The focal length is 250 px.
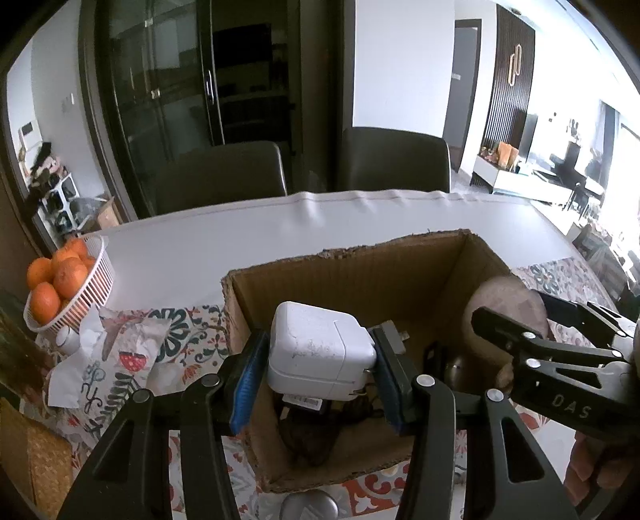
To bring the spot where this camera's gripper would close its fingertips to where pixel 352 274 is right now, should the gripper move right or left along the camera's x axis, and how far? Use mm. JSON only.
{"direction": "right", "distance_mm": 30}

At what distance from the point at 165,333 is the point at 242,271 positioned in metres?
0.200

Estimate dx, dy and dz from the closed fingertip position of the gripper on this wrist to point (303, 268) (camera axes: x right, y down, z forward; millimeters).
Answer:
(-10, -38, 54)

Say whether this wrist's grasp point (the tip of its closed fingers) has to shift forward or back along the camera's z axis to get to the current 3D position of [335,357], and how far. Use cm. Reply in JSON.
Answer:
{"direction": "back", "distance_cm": 3.6}

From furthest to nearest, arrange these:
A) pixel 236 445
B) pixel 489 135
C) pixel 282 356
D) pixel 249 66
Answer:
pixel 489 135, pixel 249 66, pixel 236 445, pixel 282 356

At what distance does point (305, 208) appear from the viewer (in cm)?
51.0

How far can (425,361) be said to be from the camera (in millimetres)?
252

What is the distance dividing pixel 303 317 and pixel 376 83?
1.377 m

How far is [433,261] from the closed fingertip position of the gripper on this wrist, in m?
0.156

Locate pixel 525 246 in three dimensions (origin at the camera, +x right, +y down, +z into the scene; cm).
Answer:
(50.4, -6.2, 43.7)

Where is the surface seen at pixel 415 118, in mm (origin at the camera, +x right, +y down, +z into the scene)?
(571, -899, 1153)

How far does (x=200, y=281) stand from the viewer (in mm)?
372

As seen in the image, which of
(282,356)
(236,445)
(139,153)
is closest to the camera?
(282,356)

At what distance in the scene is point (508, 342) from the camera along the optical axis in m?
0.099

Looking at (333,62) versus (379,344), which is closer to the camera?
(379,344)

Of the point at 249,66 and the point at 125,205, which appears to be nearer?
the point at 249,66

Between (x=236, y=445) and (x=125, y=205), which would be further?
(x=125, y=205)

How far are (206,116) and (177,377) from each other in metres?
1.383

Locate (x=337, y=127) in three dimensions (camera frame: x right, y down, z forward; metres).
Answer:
(0.114, -0.842, 1.252)

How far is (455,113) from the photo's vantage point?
8.087ft

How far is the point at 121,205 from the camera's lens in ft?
4.026

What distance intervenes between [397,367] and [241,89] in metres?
1.574

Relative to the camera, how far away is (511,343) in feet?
0.316

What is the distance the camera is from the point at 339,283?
20.8 cm

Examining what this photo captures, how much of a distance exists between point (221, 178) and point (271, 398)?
524 mm

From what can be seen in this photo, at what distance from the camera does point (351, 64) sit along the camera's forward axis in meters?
0.899

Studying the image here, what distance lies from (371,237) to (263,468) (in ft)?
1.345
